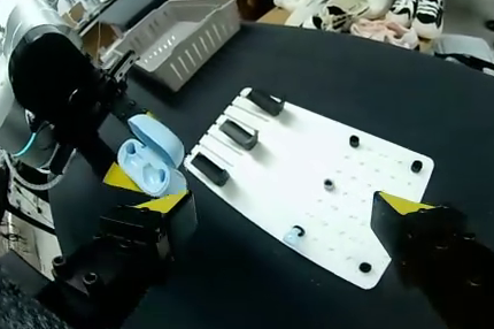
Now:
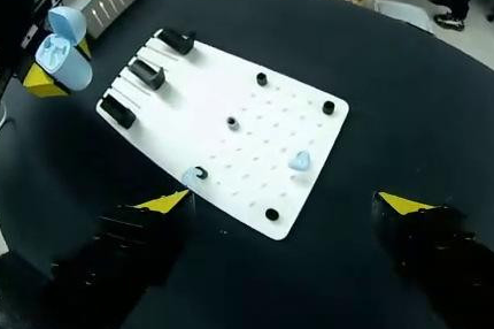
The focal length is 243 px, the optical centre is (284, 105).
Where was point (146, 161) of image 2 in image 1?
[241, 218]
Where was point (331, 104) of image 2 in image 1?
[419, 163]
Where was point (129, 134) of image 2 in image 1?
[222, 191]
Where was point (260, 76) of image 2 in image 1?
[352, 138]
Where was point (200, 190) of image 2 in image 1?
[298, 246]
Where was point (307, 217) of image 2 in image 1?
[395, 268]
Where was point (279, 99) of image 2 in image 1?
[371, 160]
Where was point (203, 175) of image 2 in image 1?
[301, 233]
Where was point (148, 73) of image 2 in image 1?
[242, 135]
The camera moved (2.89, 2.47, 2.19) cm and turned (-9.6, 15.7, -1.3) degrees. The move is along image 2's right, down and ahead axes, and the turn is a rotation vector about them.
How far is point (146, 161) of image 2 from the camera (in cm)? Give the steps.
Match in image 1: (241, 218)
Lens distortion: too large to triangulate
Depth ≈ 23.8 cm
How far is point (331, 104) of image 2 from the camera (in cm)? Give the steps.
Match in image 1: (419, 163)
Lens distortion: too large to triangulate
Depth ≈ 24.6 cm
